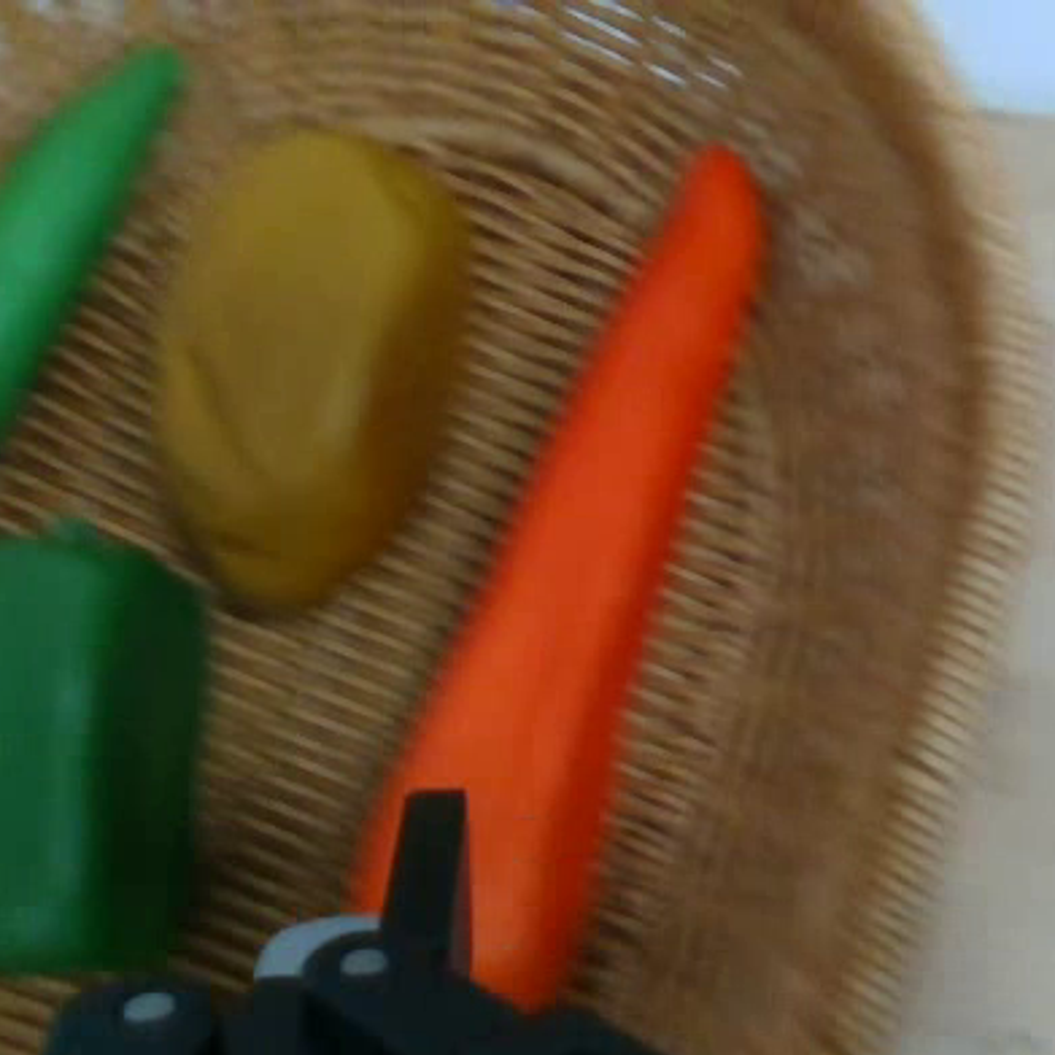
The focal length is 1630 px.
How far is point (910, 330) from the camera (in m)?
0.289
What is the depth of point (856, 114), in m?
0.292
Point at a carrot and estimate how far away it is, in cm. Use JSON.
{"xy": [530, 702], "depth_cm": 29.6}
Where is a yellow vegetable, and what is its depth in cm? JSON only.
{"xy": [319, 290], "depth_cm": 29.7}
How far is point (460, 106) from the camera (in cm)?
35.7
